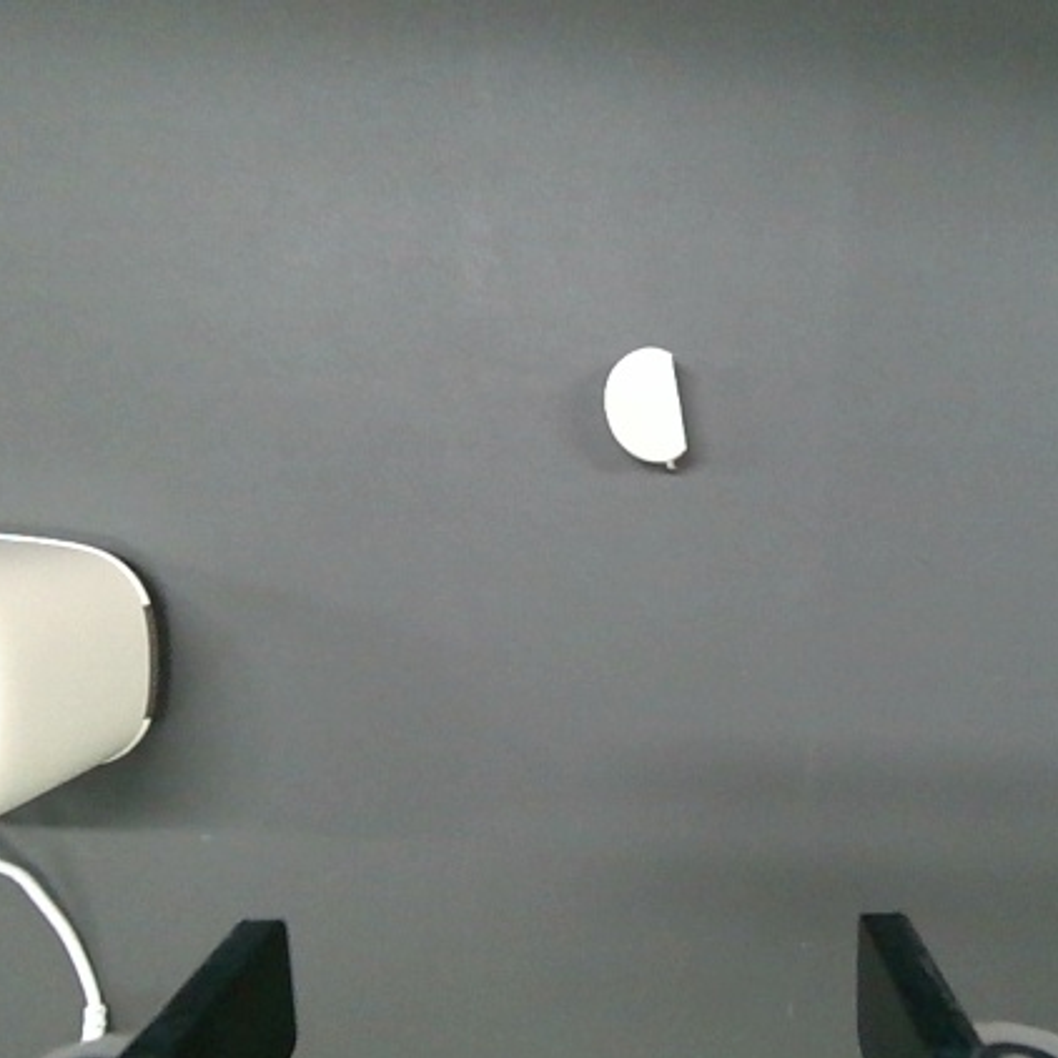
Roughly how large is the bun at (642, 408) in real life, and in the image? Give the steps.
True size ≈ 6.8 cm
Edge pixels: (634, 348), (651, 465)
Size in the image = √((651 − 634)² + (465 − 348)²) = 118 px
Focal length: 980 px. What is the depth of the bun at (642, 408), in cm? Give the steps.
Distance from the camera = focal length × true size / size in the image = 980 × 6.8 / 118 = 56.5 cm
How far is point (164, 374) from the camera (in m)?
0.574
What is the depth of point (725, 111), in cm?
54.8
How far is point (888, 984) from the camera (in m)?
0.130
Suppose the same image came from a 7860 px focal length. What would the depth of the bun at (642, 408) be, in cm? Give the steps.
Distance from the camera = focal length × true size / size in the image = 7860 × 6.8 / 118 = 452.9 cm
